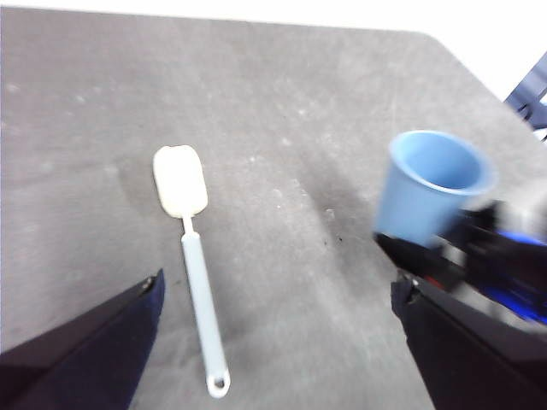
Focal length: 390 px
In this photo, which way must the cup travel vertically to reach the grey handle: up or down?
Answer: down
As pictured, is the grey handle to the left or the right of the gripper fingers?
Answer: left
Locate the cup first; is the grey handle on its left or right side in the image?
Answer: left
